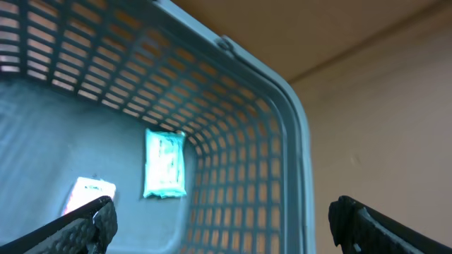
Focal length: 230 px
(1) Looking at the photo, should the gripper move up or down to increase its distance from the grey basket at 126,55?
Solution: Down.
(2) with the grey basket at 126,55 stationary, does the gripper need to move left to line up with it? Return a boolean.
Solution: True
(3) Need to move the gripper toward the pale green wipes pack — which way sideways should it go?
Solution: Left.
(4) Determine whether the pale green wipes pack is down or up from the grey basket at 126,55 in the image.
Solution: Down.
